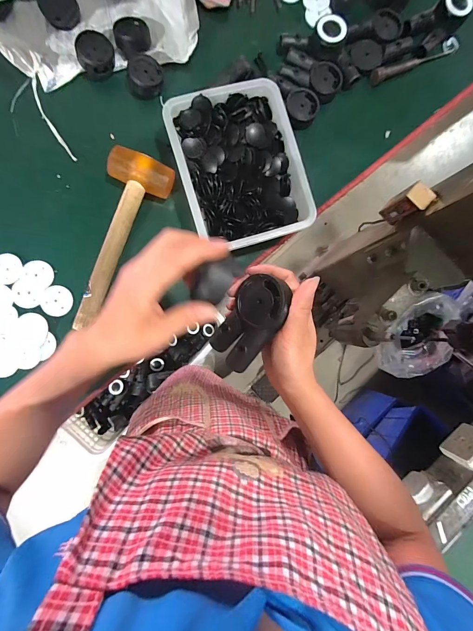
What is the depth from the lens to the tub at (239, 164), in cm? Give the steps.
Edge pixels: (215, 87), (262, 243)
Physical size across the line of sight ≈ 25.7 cm
Size in pixels = √((262 − 215)² + (243 − 87)²) = 163 px
Focal length ≈ 310 px
Distance = focal length × physical size / size in pixels = 310 × 25.7 / 163 = 48.9 cm
